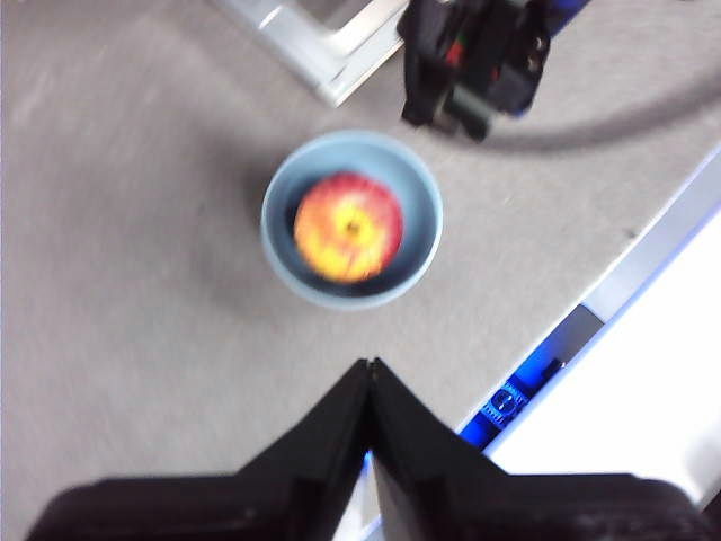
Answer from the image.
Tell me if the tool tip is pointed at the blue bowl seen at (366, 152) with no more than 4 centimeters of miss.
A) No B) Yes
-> B) Yes
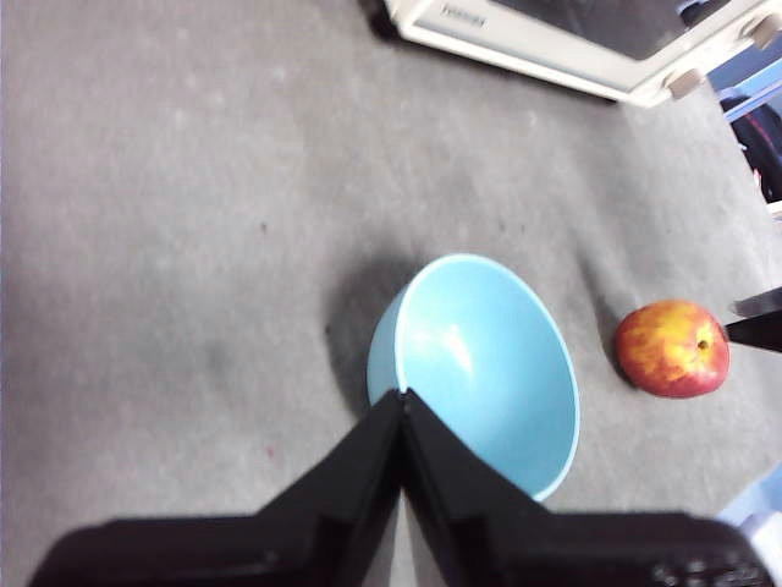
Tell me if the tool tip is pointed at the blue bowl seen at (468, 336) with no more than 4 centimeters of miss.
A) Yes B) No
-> B) No
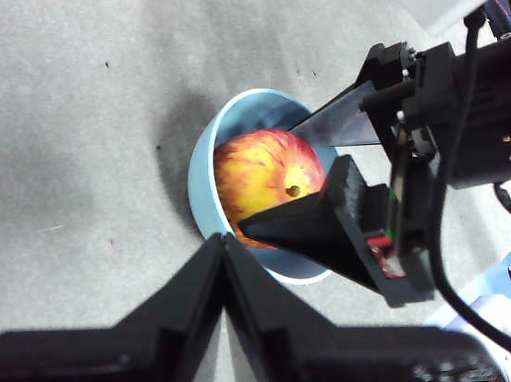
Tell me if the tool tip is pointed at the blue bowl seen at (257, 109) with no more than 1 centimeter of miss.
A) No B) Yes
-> A) No
